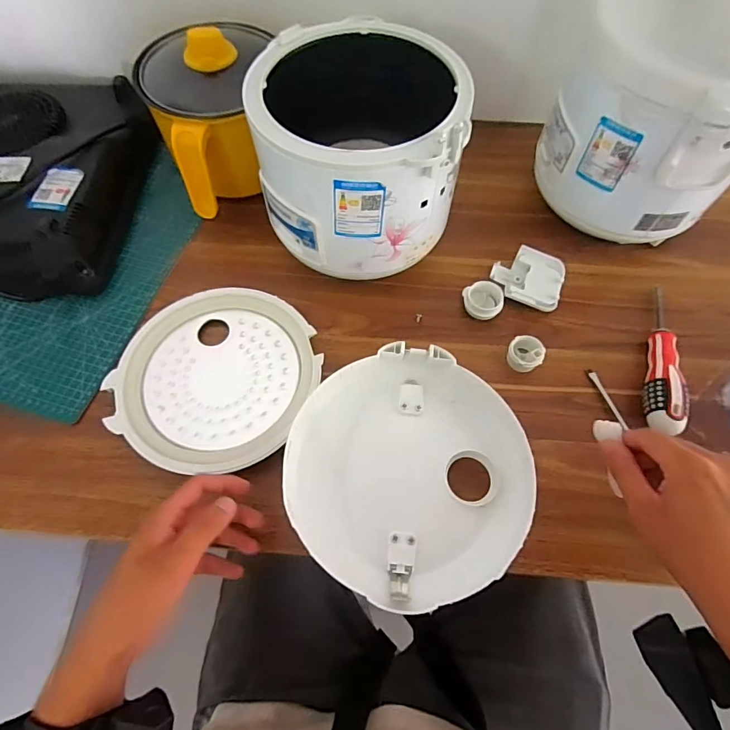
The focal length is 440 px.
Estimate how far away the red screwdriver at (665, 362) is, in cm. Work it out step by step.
Edges: (660, 288), (660, 432)
Real size across the line of sight ≈ 14.9 cm
Size in pixels = 432 − 288 = 144 px
Distance from the camera = focal length × real size ÷ size in pixels = 440 × 14.9 ÷ 144 = 45.5 cm
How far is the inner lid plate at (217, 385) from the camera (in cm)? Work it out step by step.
Edges: (102, 381), (321, 381)
Real size across the line of sight ≈ 22.4 cm
Size in pixels = 321 − 102 = 219 px
Distance from the camera = focal length × real size ÷ size in pixels = 440 × 22.4 ÷ 219 = 45.0 cm
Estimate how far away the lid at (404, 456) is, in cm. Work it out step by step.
Edges: (404, 343), (404, 615)
Real size across the line of sight ≈ 23.7 cm
Size in pixels = 615 − 343 = 272 px
Distance from the camera = focal length × real size ÷ size in pixels = 440 × 23.7 ÷ 272 = 38.3 cm
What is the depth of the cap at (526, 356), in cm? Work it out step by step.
Edges: (506, 354), (545, 354)
Real size across the line of sight ≈ 4.1 cm
Size in pixels = 545 − 506 = 39 px
Distance from the camera = focal length × real size ÷ size in pixels = 440 × 4.1 ÷ 39 = 46.3 cm
